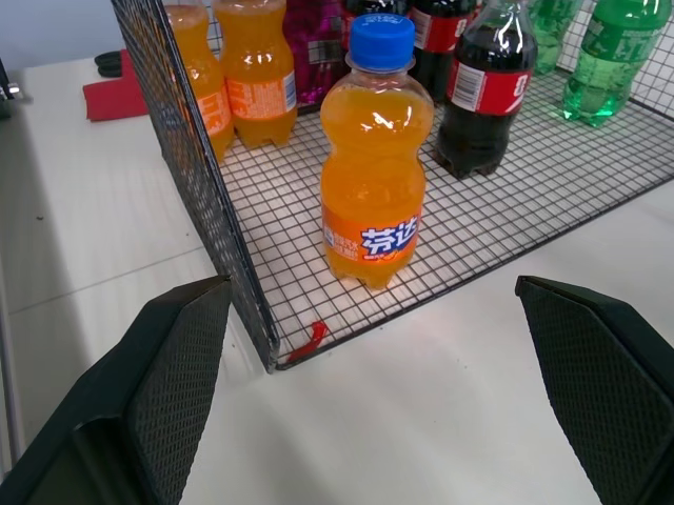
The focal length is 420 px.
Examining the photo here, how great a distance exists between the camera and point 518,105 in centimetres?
31.8

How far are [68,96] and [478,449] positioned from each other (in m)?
0.523

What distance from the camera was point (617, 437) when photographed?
0.221 ft

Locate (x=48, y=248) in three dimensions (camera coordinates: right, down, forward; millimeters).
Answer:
(-219, -4, 312)

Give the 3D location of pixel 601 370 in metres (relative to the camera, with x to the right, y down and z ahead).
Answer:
(0.046, 0.020, 0.072)

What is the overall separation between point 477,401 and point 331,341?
92 millimetres

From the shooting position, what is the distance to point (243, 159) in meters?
0.386

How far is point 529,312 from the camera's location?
0.327 feet

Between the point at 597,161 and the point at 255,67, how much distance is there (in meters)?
0.326

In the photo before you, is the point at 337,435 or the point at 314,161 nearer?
the point at 337,435

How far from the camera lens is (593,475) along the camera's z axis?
0.074 metres

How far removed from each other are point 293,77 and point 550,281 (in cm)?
32.0

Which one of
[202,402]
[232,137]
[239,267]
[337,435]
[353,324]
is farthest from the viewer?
[232,137]

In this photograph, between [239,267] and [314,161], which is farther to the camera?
[314,161]

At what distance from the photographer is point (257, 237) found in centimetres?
32.2

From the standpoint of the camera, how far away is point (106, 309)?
276 mm

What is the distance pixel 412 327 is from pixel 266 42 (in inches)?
9.75

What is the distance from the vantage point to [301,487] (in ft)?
0.675

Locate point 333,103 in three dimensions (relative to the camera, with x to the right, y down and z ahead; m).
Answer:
(-0.002, -0.074, 0.203)

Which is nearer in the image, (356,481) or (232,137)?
(356,481)

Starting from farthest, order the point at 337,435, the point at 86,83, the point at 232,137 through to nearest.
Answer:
the point at 86,83
the point at 232,137
the point at 337,435

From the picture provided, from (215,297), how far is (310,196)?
26.6cm

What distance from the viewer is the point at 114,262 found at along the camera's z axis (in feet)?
0.996
